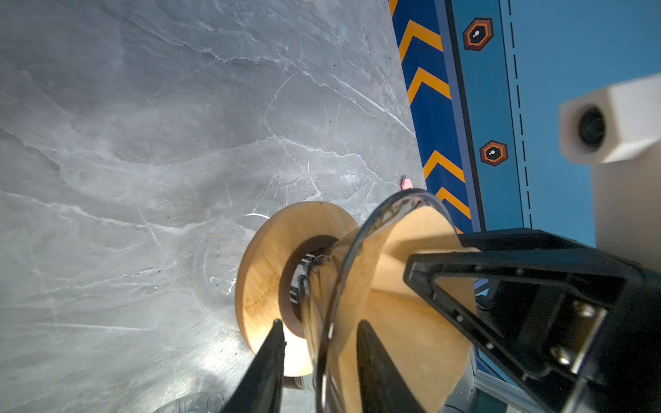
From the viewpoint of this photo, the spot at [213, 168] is 0.22 meters away.
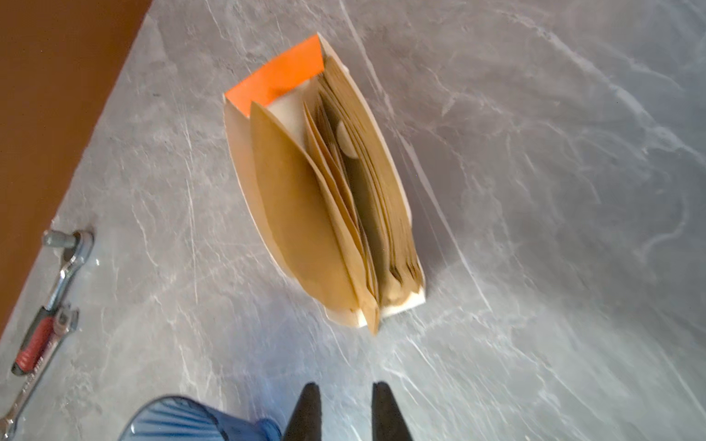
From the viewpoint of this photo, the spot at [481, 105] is 0.22 meters away.
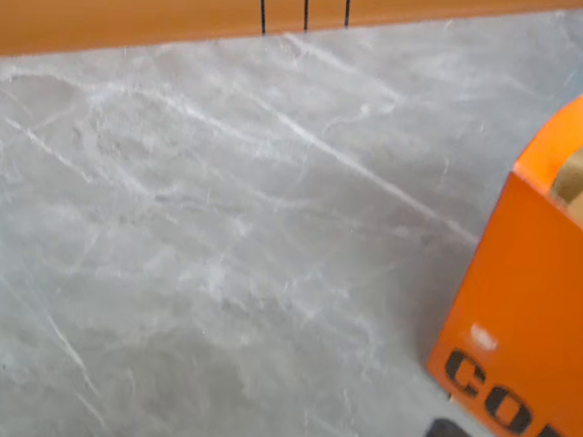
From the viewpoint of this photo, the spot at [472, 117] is 0.38 meters away.
